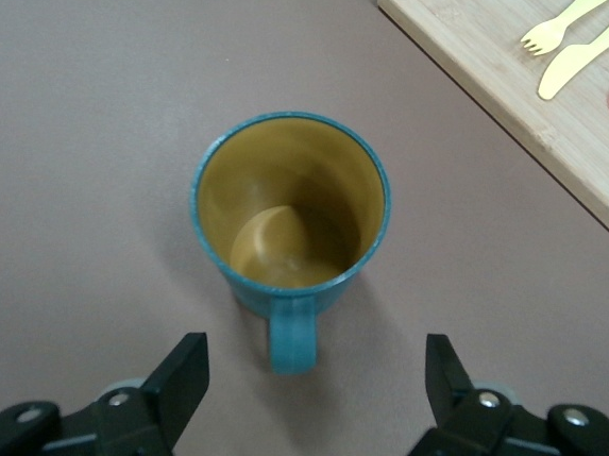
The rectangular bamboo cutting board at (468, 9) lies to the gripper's right.
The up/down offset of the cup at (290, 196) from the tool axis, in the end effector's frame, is six centimetres up.
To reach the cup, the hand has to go left.
